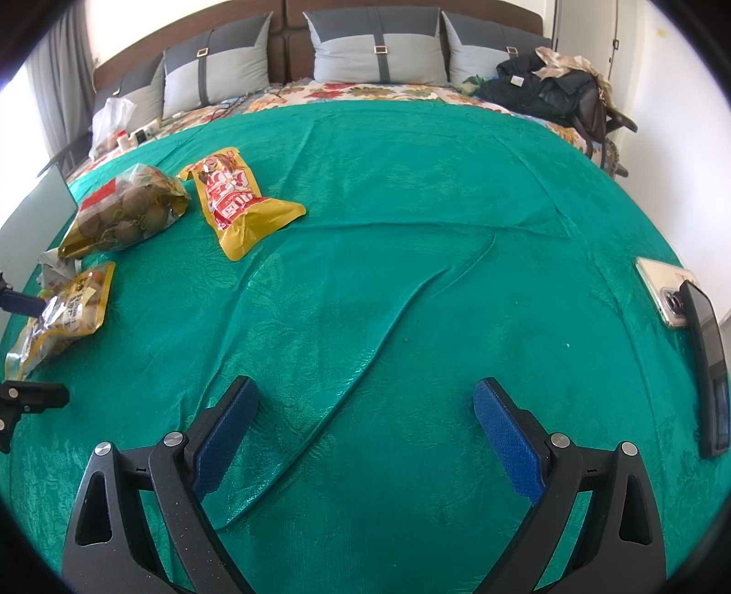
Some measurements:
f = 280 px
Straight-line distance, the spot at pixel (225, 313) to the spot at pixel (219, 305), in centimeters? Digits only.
0.7
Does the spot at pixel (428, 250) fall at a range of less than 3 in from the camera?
No.
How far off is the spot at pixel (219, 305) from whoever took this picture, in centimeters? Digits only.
14.2
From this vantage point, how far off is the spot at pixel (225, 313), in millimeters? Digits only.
139
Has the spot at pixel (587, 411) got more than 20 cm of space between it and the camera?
No.
